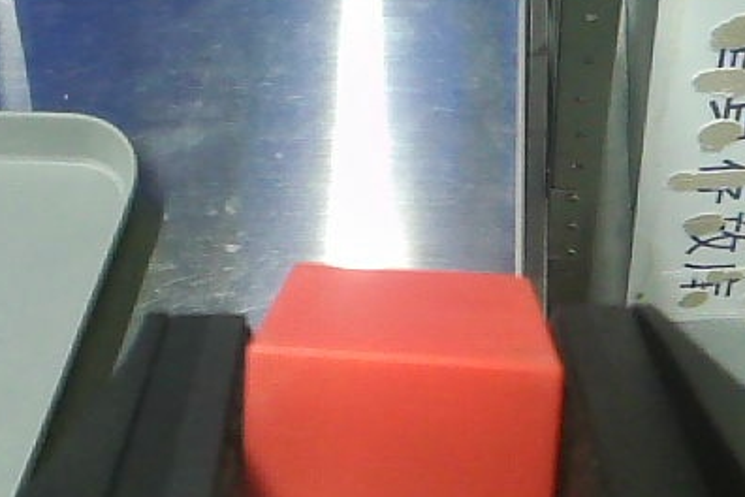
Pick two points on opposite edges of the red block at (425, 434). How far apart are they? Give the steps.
True size ≈ 3.3 cm
Endpoints: (245, 434), (557, 434)
Size in the image = 557 - 245 = 312 px
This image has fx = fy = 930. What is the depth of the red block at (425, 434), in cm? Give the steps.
Distance from the camera = focal length · true size / size in the image = 930 · 3.3 / 312 = 9.8 cm
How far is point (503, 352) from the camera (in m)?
0.10
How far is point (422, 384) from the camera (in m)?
0.10
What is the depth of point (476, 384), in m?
0.10
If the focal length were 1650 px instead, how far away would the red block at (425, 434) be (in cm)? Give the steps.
Distance from the camera = focal length · true size / size in the image = 1650 · 3.3 / 312 = 17.5 cm
